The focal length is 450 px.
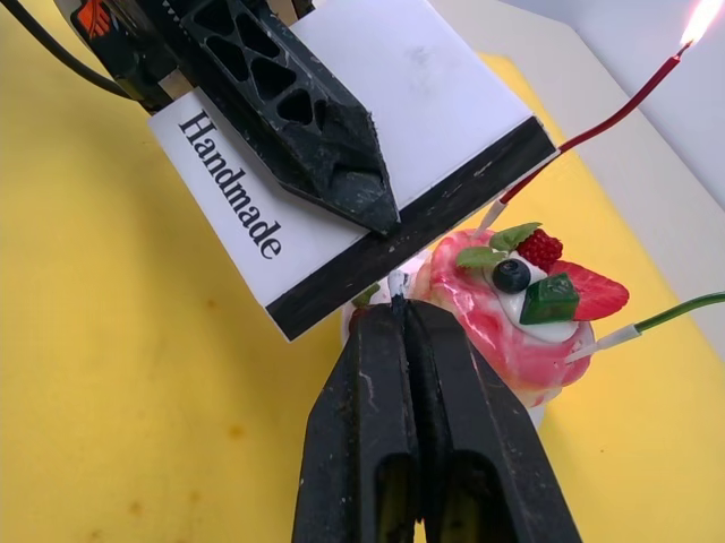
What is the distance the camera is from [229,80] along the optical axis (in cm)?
10.7

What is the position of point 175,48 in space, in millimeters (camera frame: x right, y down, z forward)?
(-48, -56, 112)

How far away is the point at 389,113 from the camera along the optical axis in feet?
0.368

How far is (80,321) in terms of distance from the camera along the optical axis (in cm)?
18.1

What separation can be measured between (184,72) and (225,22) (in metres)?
0.019

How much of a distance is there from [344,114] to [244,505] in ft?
0.493

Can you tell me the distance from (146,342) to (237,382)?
0.042 meters

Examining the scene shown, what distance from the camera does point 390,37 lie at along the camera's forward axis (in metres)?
0.115

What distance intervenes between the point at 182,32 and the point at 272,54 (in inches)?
0.91

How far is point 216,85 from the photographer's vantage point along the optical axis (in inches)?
4.38

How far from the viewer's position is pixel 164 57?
0.391ft

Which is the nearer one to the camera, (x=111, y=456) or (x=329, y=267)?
(x=329, y=267)

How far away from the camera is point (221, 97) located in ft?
0.368

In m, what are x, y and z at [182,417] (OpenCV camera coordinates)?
(-0.073, 0.061, 0.178)

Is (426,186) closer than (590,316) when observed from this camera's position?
Yes

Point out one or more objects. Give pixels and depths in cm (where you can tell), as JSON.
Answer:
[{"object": "matchbox", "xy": [391, 108], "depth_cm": 11.3}, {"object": "match", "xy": [394, 283]}]

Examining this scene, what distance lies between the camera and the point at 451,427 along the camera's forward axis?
0.202 feet
